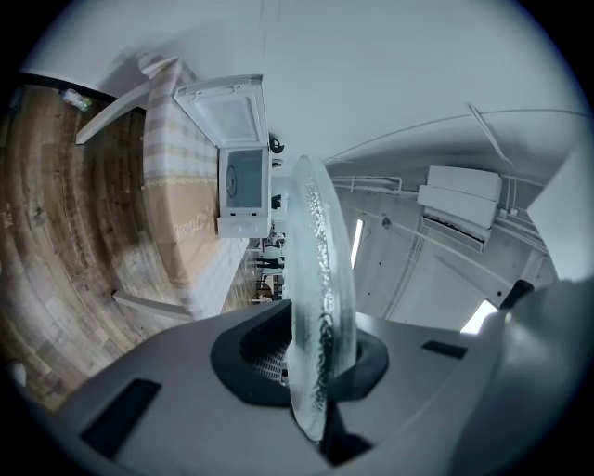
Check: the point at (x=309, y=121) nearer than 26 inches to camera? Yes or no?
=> No.
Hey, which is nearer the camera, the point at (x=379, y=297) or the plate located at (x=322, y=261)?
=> The plate located at (x=322, y=261).
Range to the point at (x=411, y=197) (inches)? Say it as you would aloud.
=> Sixty-seven inches.
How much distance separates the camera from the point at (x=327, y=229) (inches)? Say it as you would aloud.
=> Three inches.
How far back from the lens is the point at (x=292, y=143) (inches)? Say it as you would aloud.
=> Seventy-five inches.
